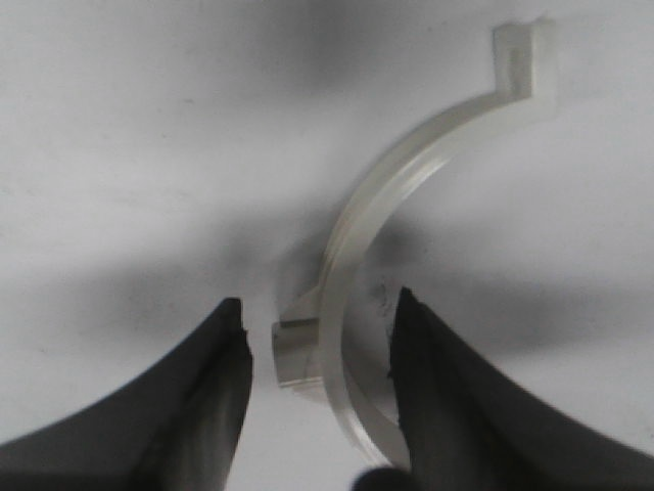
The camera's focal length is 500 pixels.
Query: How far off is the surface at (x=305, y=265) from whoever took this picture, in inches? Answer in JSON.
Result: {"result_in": 5.4}
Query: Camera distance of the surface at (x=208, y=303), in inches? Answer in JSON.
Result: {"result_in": 5.5}
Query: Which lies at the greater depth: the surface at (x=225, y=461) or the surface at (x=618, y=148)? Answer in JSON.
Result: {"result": "surface at (x=618, y=148)"}
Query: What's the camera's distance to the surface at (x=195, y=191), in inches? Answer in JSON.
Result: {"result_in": 5.1}
